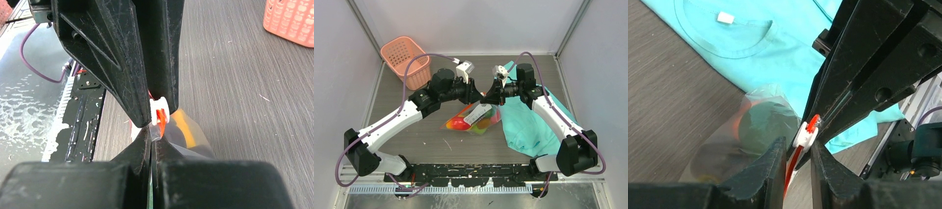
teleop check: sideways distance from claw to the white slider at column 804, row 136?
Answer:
right: 0.004 metres
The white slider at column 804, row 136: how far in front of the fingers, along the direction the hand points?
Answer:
about 0.005 metres
